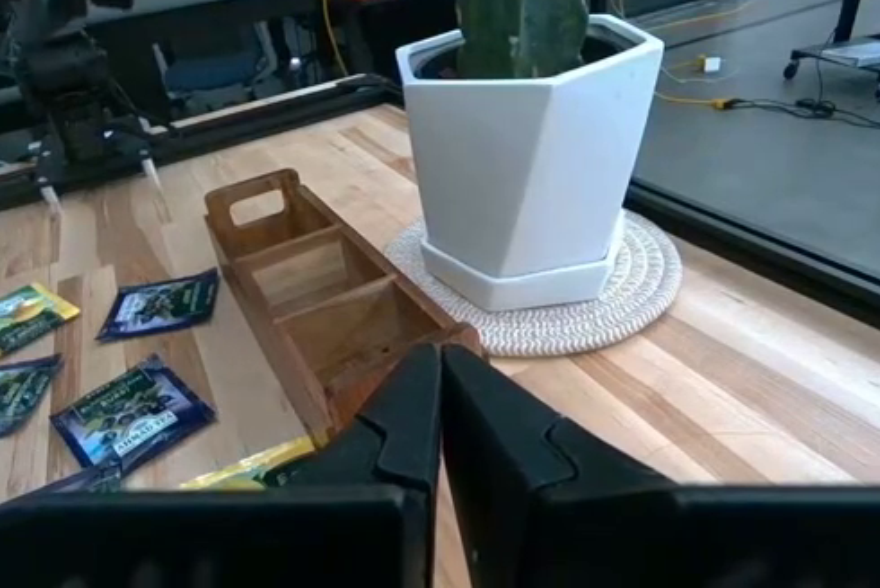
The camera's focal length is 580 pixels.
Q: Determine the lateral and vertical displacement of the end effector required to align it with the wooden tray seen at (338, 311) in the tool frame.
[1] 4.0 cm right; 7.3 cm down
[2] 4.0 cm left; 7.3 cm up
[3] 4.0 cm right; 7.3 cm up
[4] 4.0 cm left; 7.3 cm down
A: 4
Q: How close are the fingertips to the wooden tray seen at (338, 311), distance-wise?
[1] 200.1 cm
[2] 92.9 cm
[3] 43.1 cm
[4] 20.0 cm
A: 4
